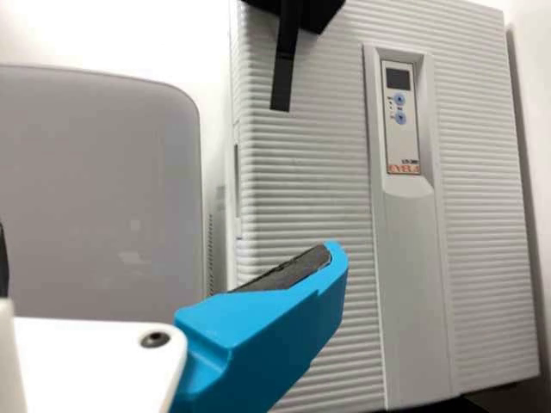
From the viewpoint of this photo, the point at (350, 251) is 31 cm away.
